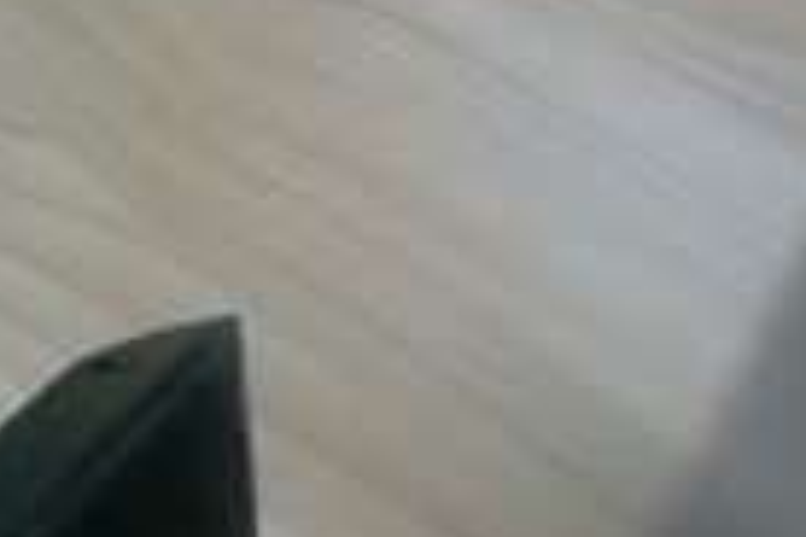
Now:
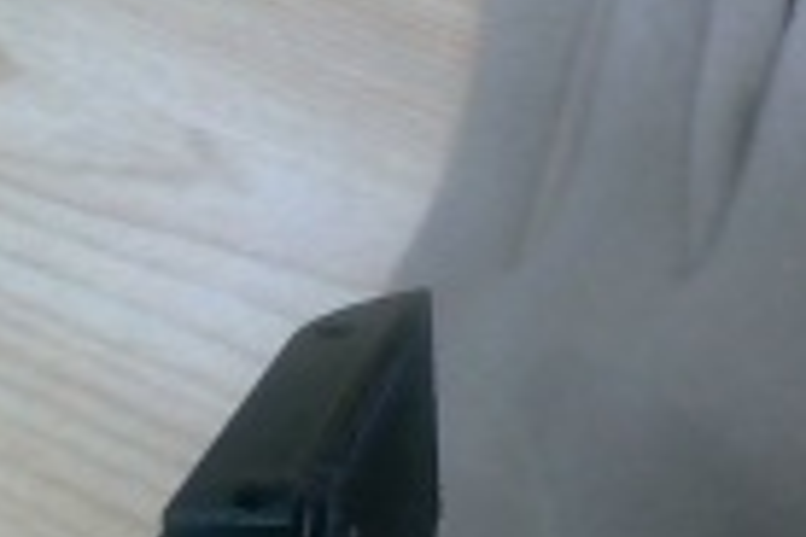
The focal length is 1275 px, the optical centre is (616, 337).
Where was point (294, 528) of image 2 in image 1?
on the gripper
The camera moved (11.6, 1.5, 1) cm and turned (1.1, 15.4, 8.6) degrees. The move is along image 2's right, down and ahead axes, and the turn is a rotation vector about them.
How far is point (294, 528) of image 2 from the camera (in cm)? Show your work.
Same point in image 1: it moves with the camera, so can't triangulate
Estimated depth ≈ 7.0 cm
